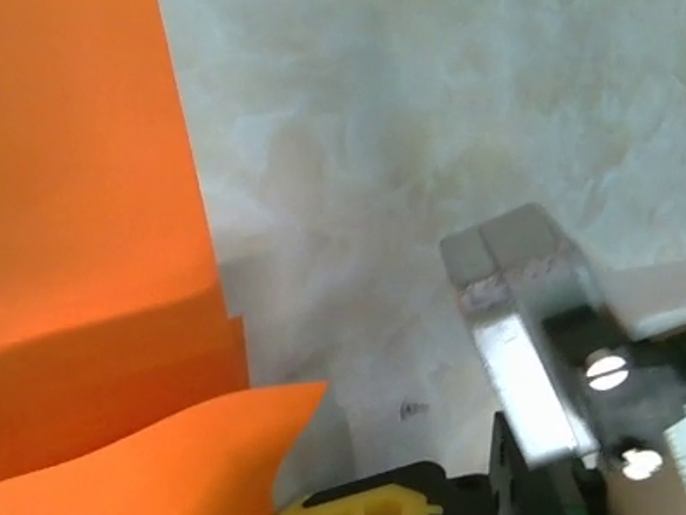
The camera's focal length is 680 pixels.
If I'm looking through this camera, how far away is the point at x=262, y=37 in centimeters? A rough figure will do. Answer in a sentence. Along the camera's viewing axis, the point at x=262, y=37 is 16 centimeters out.
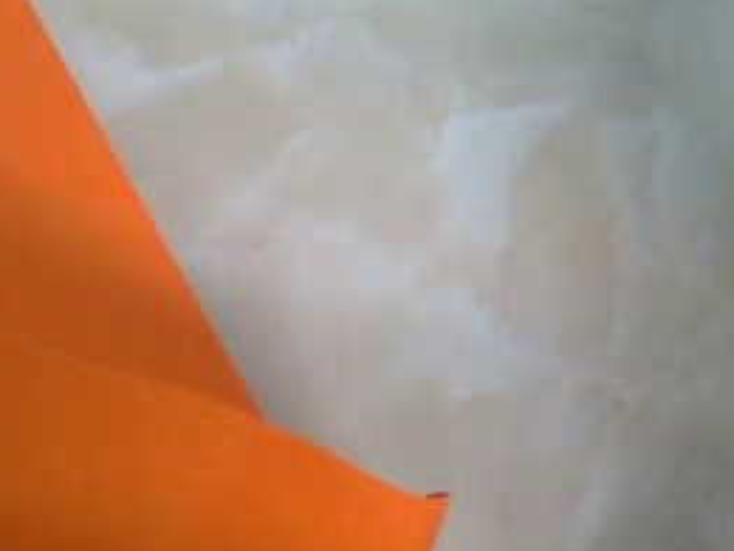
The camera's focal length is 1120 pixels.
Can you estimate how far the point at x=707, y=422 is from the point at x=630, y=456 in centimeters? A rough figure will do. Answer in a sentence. The real-world distance between the point at x=630, y=456 and the point at x=707, y=422 is approximately 2 centimeters.
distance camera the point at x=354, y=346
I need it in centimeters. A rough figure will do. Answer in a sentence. The range from the camera to the point at x=354, y=346 is 10 centimeters.
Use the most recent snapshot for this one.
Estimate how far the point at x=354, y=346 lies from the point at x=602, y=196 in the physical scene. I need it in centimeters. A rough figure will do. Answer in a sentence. The distance separating the point at x=602, y=196 and the point at x=354, y=346 is roughly 4 centimeters.
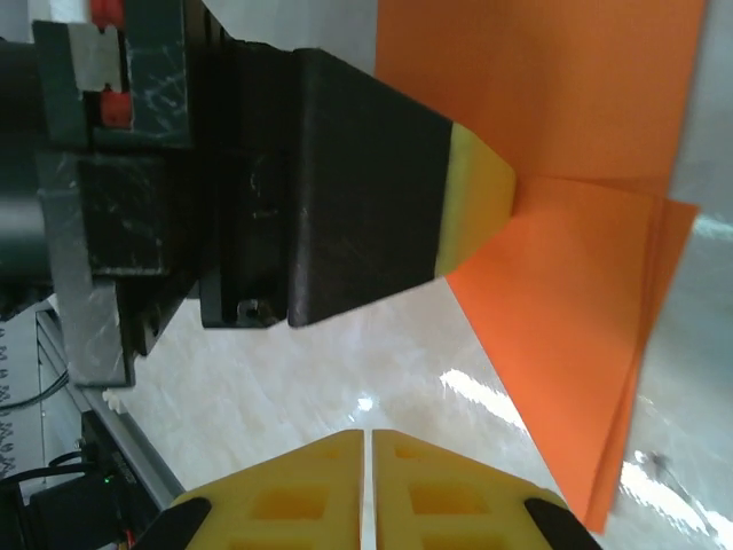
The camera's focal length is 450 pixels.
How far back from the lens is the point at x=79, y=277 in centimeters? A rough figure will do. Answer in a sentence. The distance between the lens and the point at x=79, y=277 is 7 centimeters.
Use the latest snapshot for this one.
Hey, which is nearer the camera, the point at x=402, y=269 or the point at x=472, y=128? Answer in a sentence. Looking at the point at x=402, y=269 and the point at x=472, y=128, what sits nearer the lens is the point at x=402, y=269.
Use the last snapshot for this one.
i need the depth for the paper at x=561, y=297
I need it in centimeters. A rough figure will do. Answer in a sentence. The distance between the camera and the paper at x=561, y=297 comes out to 12 centimeters.
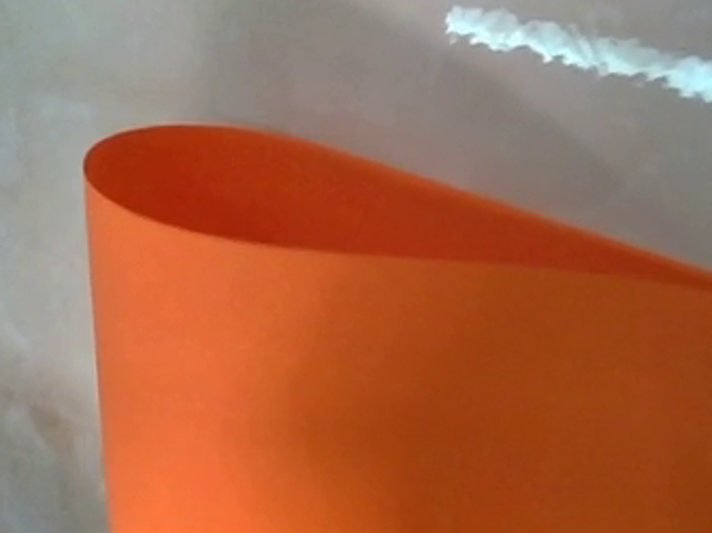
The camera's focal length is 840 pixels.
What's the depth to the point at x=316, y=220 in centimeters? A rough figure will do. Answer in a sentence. From the lens, the point at x=316, y=220 is about 9 centimeters away.
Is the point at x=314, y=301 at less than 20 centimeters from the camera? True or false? True.
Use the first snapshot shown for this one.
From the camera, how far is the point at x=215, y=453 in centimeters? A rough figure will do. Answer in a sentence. The estimated depth of the point at x=215, y=453 from the camera is 16 centimeters.
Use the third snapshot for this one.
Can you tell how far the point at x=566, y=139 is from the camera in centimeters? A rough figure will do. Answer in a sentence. Looking through the camera, the point at x=566, y=139 is about 12 centimeters away.
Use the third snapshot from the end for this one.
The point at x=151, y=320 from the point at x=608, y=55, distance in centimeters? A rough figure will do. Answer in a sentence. The 3D distance between the point at x=151, y=320 and the point at x=608, y=55 comes to 7 centimeters.
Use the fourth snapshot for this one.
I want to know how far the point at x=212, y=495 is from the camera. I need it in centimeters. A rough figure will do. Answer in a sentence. From where the picture was taken, the point at x=212, y=495 is about 11 centimeters away.
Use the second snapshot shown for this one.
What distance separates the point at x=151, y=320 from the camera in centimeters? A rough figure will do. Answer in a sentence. The distance from the camera to the point at x=151, y=320 is 9 centimeters.
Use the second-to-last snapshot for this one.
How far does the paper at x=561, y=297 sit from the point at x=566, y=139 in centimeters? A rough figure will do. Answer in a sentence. In the real scene, the point at x=566, y=139 and the paper at x=561, y=297 are separated by 4 centimeters, point to point.
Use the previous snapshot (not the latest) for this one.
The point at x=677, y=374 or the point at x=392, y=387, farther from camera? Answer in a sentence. Between the point at x=677, y=374 and the point at x=392, y=387, the greater distance from the camera belongs to the point at x=392, y=387.
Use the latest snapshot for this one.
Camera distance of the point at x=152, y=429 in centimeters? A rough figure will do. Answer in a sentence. The distance between the camera and the point at x=152, y=429 comes out to 11 centimeters.
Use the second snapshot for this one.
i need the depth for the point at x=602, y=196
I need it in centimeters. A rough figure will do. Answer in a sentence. The distance from the camera to the point at x=602, y=196 is 13 centimeters.
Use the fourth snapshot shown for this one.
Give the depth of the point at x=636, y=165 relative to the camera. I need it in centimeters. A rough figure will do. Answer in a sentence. The point at x=636, y=165 sits 7 centimeters from the camera.
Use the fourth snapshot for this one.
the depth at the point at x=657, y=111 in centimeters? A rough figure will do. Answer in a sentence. The distance between the lens and the point at x=657, y=111 is 6 centimeters.
